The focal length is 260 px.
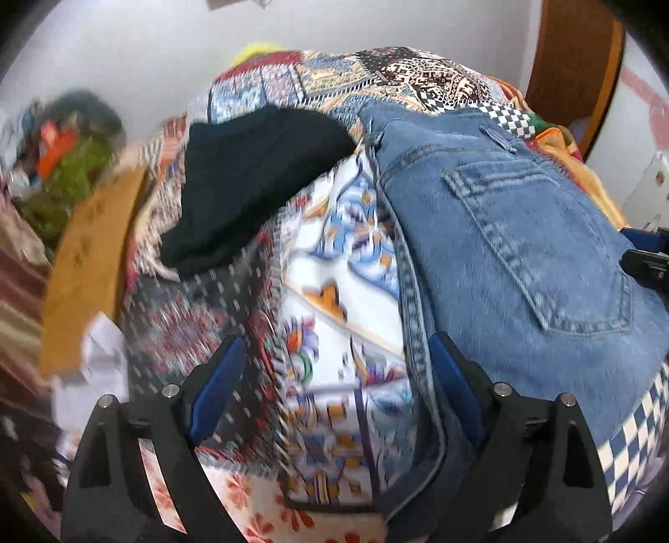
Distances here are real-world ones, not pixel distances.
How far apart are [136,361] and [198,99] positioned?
61.7cm

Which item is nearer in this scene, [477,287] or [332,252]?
[477,287]

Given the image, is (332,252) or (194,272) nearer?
(332,252)

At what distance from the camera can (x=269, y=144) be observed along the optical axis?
0.964 ft

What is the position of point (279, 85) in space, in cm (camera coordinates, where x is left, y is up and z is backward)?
(11.7, 40.1, -44.5)

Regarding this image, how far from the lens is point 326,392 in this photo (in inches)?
4.89

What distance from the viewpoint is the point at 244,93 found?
449mm

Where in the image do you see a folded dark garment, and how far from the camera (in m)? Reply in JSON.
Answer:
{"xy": [251, 184], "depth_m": 0.257}

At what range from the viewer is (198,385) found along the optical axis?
70 millimetres

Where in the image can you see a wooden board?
(88, 259)

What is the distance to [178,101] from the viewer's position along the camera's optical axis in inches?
38.02

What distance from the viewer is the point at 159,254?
0.865 feet

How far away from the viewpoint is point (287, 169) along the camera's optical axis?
0.247 m

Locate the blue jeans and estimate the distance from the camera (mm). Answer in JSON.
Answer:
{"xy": [514, 234], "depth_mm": 111}

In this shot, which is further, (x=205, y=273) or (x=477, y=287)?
(x=205, y=273)

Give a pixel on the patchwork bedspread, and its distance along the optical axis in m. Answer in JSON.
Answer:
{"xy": [335, 293], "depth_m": 0.157}

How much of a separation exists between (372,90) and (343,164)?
232 mm

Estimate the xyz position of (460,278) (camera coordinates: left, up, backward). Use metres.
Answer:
(-0.063, -0.004, -0.116)

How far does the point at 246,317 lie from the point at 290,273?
0.272ft

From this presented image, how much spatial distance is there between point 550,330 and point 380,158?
159 mm

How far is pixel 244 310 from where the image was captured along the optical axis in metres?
0.238
